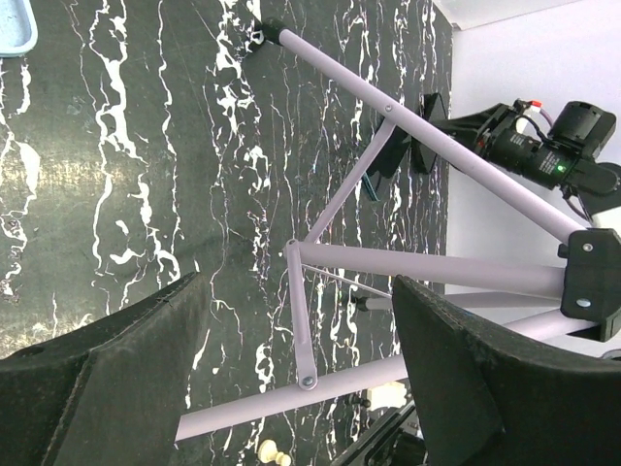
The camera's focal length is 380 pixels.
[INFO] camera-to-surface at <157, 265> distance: 278 mm
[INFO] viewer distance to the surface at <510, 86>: 750 mm
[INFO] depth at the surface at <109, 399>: 74 mm
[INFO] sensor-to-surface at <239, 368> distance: 350 mm
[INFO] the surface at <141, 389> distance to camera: 89 mm
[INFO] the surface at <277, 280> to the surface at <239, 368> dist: 91 mm
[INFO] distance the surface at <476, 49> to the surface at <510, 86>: 113 mm
